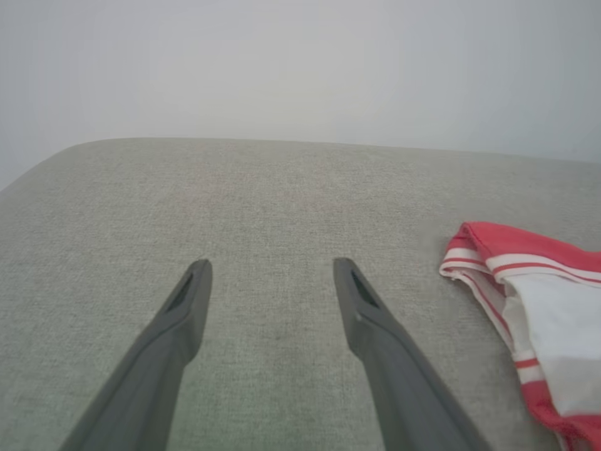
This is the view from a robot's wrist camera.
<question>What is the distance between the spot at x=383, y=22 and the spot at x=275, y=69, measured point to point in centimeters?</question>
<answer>18.8 centimetres</answer>
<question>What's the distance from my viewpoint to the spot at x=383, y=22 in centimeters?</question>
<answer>50.3 centimetres</answer>
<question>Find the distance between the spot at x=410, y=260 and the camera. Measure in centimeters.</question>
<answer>22.8 centimetres</answer>
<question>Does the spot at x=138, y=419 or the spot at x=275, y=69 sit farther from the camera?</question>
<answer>The spot at x=275, y=69</answer>
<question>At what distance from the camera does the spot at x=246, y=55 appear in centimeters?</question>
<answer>52.3 centimetres</answer>
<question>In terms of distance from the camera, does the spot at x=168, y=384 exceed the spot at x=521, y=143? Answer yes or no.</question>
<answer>No</answer>
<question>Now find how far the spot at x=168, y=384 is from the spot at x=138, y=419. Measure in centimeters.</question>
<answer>1.3 centimetres</answer>
